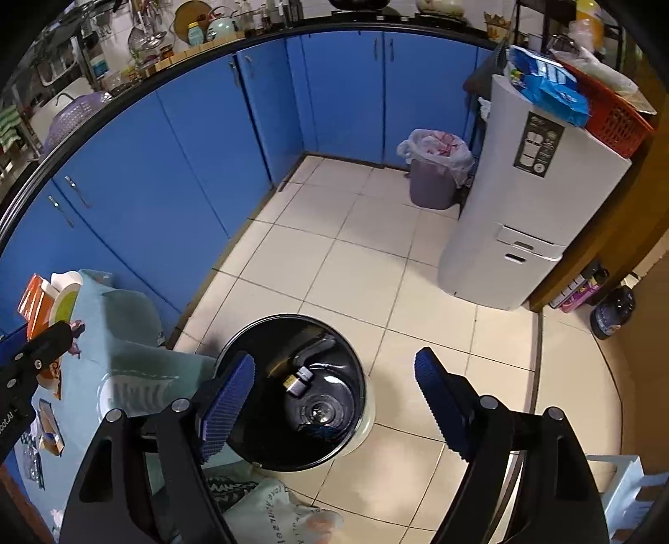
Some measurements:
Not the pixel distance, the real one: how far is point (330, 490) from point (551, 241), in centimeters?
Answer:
Approximately 92.3 cm.
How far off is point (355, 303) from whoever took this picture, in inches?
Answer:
Approximately 34.8 in.
